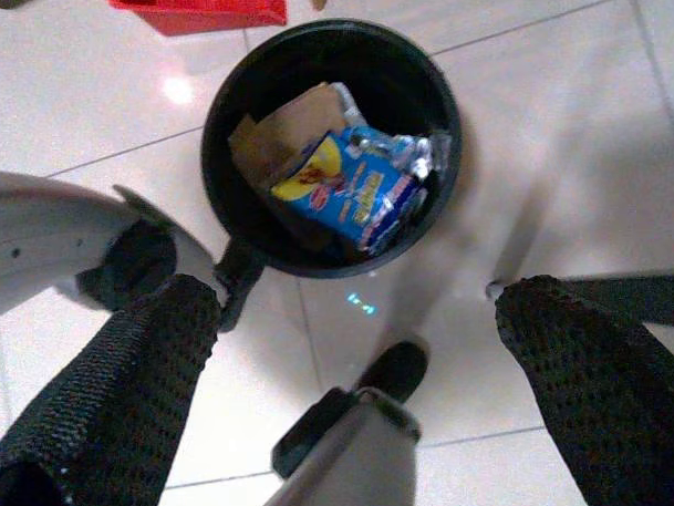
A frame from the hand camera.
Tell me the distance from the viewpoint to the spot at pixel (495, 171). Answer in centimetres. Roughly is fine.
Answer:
61 cm.
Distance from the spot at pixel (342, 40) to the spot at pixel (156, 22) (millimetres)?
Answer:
379 mm.
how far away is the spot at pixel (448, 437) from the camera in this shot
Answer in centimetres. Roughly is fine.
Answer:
60 cm.
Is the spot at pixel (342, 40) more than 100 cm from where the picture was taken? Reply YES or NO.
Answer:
NO.
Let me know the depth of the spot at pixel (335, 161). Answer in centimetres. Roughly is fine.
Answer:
53 cm.
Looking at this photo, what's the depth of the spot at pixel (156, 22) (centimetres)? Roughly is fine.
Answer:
69 cm.
